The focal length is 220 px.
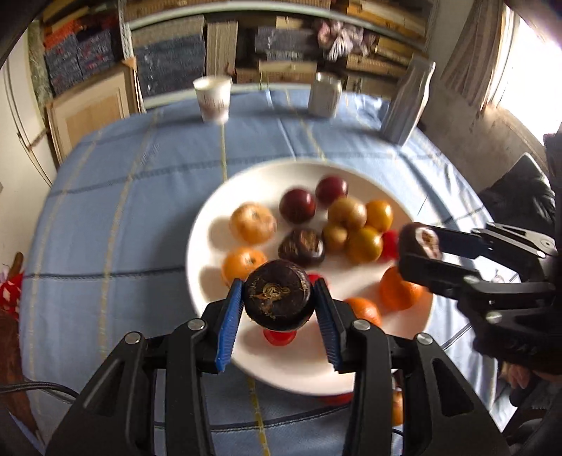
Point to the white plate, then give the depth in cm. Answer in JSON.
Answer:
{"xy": [210, 225], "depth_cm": 20.4}

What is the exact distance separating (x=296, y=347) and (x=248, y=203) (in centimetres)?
14.1

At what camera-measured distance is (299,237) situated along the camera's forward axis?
204mm

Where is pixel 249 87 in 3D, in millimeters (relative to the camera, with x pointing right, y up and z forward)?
(-160, 820, 1028)

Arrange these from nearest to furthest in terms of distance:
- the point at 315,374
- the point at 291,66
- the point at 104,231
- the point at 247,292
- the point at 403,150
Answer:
1. the point at 247,292
2. the point at 315,374
3. the point at 104,231
4. the point at 403,150
5. the point at 291,66

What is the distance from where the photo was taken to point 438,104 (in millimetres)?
1038

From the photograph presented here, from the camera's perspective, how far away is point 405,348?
0.215 feet

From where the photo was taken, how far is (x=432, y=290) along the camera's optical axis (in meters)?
0.09

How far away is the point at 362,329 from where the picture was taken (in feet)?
0.24

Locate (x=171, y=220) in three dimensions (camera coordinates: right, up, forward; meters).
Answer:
(-0.129, 0.014, 0.240)

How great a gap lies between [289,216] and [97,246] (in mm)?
246

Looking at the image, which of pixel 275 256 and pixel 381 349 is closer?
pixel 381 349

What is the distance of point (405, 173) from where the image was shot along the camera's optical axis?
33.6 centimetres

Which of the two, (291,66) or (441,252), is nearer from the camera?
(441,252)

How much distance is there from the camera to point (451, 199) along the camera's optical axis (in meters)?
0.32

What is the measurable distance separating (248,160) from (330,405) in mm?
325

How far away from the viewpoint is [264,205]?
0.24 m

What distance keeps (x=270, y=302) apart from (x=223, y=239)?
0.395ft
